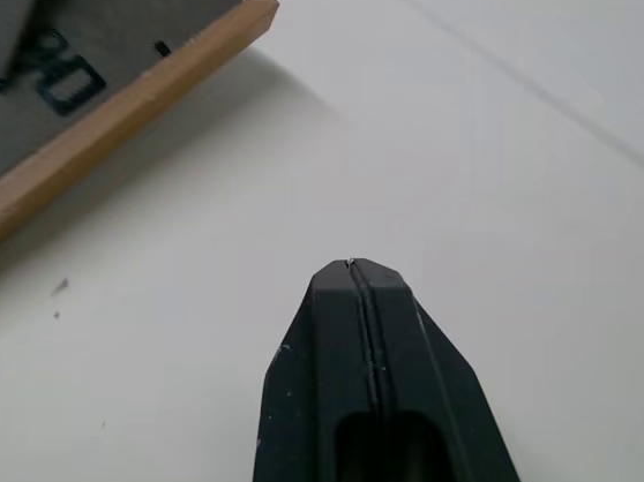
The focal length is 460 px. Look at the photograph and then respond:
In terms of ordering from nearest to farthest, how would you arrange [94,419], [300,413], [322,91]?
[300,413] → [94,419] → [322,91]

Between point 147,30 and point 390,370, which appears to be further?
point 147,30

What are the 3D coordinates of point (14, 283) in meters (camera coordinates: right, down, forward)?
(-0.100, 0.014, 0.143)

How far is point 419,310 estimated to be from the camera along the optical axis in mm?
74

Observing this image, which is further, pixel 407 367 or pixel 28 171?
pixel 28 171

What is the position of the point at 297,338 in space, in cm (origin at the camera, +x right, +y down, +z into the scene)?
(-0.4, 1.5, 7.2)

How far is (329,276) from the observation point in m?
0.083

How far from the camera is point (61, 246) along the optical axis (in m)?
0.151

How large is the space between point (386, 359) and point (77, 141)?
12.7 cm

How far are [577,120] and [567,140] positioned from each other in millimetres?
16

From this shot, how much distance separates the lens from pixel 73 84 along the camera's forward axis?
14.9 centimetres

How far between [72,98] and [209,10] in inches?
2.29

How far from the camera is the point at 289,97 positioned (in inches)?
7.89

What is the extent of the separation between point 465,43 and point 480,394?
0.218 m

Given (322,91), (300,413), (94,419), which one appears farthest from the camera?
(322,91)

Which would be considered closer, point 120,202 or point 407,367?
point 407,367

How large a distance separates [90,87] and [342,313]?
130mm

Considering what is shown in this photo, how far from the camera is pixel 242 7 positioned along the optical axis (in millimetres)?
166

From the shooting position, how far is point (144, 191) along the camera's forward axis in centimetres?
16.5

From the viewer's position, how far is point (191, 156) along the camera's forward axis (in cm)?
17.7

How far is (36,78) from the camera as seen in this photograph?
0.487 ft

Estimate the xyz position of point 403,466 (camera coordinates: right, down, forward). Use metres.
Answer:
(0.011, 0.031, 0.063)

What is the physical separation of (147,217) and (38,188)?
0.035 meters
